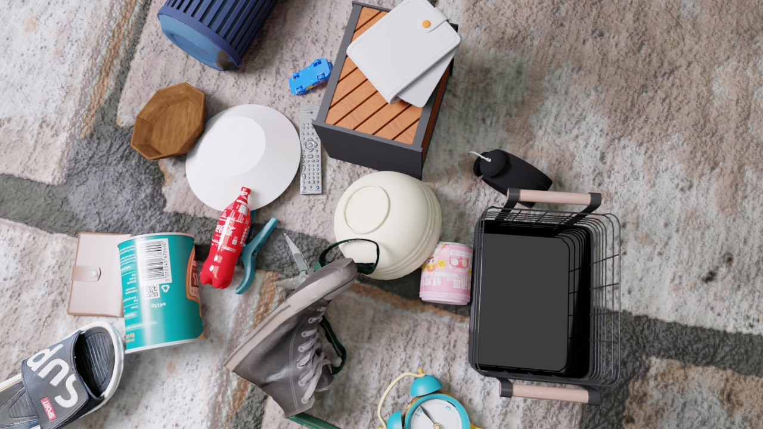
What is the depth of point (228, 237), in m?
0.725
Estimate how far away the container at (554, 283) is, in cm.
68.4
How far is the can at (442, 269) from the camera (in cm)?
72.8
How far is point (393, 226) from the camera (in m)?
0.680
